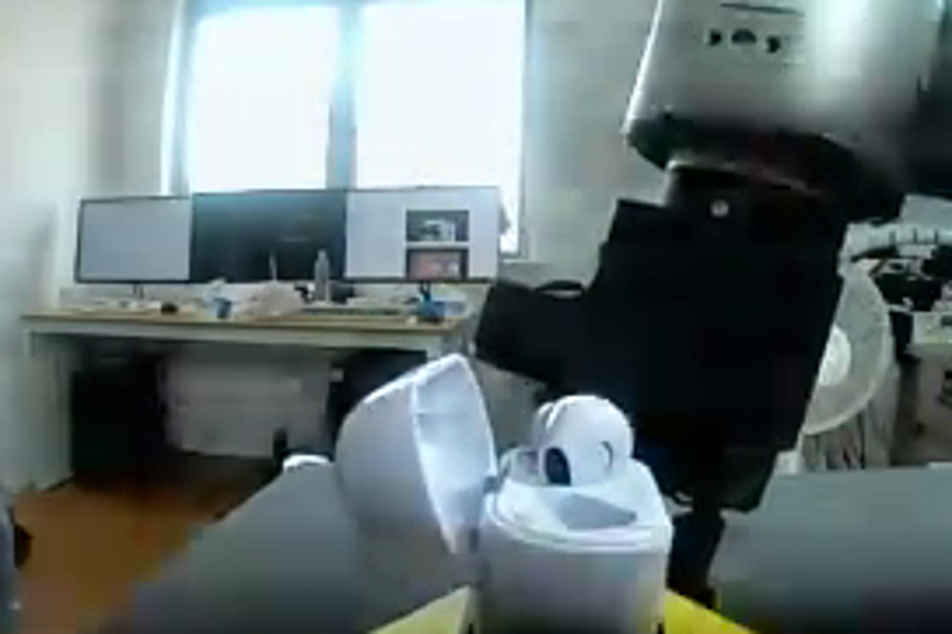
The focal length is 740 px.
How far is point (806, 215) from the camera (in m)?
0.206
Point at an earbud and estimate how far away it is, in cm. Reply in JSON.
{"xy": [582, 439], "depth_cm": 10.4}
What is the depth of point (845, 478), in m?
0.671
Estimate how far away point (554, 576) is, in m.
0.092
